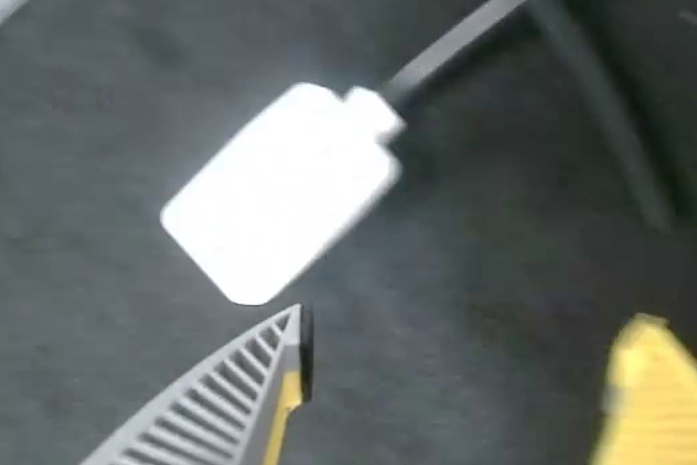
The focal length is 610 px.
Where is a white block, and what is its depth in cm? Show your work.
Pixel: (280, 191)
Endpoints: (200, 269), (380, 98)
Size in pixels = √((380 - 200)² + (269 - 98)²) = 248 px
Real size ≈ 5.8 cm
Depth = focal length · real size / size in pixels = 610 · 5.8 / 248 = 14.3 cm
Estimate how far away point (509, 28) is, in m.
0.144
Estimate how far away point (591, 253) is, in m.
0.149
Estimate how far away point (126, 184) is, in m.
0.163
